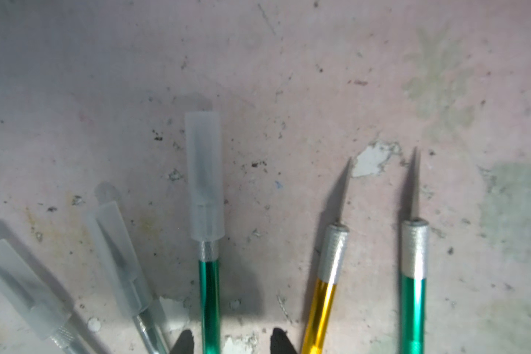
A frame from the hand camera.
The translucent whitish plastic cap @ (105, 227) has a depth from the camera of 0.09 m.
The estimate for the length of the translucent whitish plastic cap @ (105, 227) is 0.04 m.
